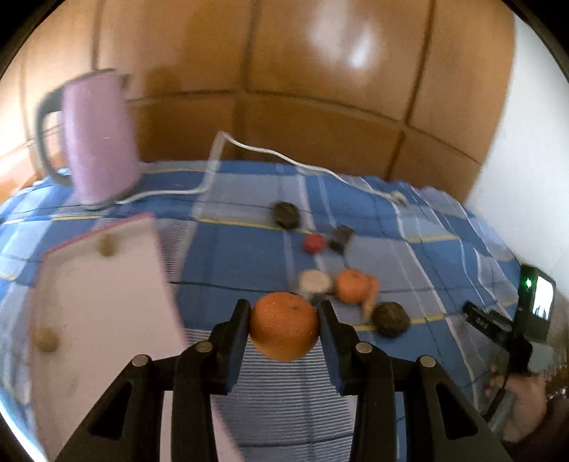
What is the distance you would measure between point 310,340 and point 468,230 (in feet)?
1.941

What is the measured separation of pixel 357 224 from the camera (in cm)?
35.3

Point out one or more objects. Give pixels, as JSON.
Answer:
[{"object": "pink kettle", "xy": [98, 139]}, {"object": "white cord", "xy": [320, 169]}]

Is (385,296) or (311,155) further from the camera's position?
(311,155)

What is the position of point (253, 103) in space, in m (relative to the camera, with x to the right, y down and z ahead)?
(-0.061, -0.298, 0.378)

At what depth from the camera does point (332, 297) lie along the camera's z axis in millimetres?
240

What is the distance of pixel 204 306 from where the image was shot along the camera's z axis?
204 millimetres

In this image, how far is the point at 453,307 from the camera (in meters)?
0.245

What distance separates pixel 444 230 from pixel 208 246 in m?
0.417

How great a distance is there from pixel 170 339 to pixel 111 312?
0.256 ft

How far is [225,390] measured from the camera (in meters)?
0.061

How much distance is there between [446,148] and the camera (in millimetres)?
447

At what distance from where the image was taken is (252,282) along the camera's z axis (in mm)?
237

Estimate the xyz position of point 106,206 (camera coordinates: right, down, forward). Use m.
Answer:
(-0.308, -0.072, 0.286)

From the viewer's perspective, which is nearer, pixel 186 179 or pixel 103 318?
pixel 103 318

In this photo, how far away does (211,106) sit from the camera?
372 mm

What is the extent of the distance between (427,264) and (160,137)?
601mm

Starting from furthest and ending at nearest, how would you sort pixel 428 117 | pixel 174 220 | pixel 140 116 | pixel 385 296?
pixel 428 117 > pixel 140 116 > pixel 174 220 > pixel 385 296
